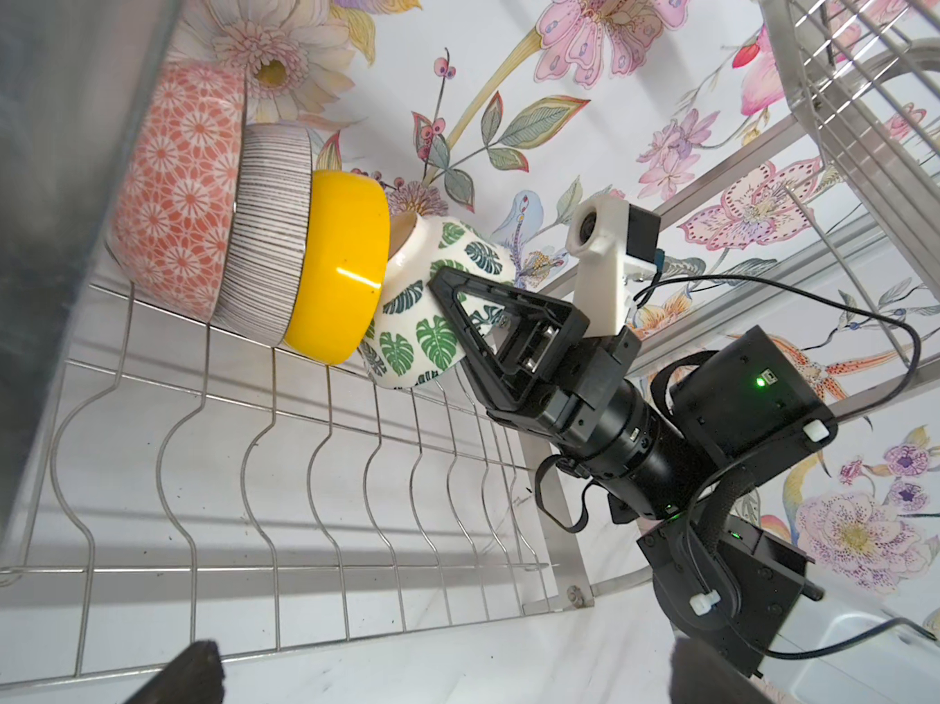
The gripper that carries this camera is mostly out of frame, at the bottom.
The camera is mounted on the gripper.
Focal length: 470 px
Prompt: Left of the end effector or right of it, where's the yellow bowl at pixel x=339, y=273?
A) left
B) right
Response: A

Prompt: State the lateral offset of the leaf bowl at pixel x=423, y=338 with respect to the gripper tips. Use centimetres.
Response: 1.4 centimetres to the left.

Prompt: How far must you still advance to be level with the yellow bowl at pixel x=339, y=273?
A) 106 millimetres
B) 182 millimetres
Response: B

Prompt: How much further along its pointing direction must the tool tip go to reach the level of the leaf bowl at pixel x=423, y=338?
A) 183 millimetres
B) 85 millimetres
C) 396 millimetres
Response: A

